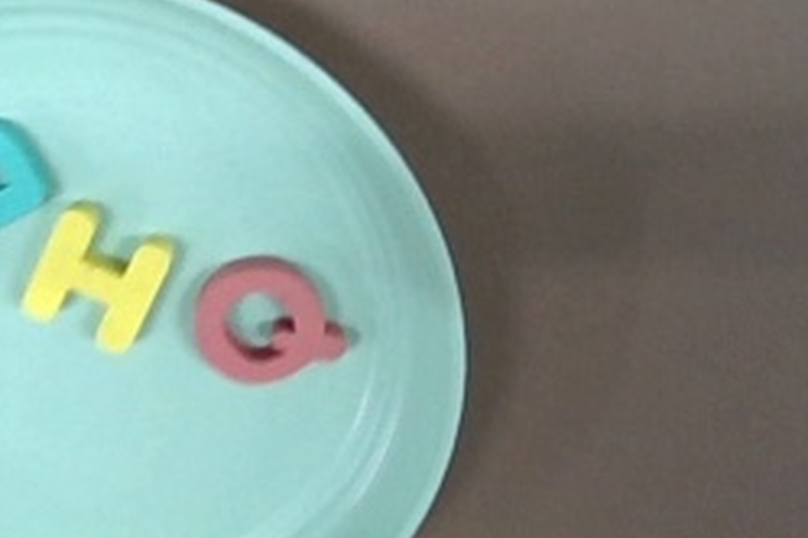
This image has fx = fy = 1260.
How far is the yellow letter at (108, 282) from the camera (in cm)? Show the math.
Real size ≈ 3.0 cm
Edge pixels: (44, 254), (153, 303)
Apparent size = sqrt((153 - 44)^2 + (303 - 254)^2) = 120 px
Distance = focal length * real size / apparent size = 1260 * 3.0 / 120 = 31.5 cm
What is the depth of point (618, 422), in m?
0.336
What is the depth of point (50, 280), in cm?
31.2
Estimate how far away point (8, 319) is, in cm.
32.7
